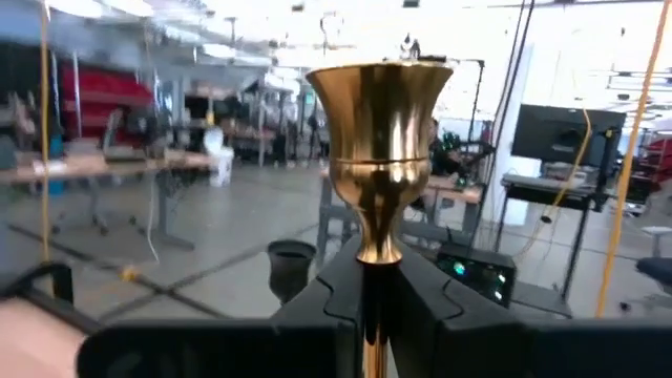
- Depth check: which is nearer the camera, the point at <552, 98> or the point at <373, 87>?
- the point at <373, 87>
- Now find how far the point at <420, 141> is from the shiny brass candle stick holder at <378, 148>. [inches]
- 0.4 inches
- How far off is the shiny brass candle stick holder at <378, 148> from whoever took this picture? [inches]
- 3.0 inches
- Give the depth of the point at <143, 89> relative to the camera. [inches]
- 173.5 inches
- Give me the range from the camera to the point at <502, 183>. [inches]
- 99.8 inches
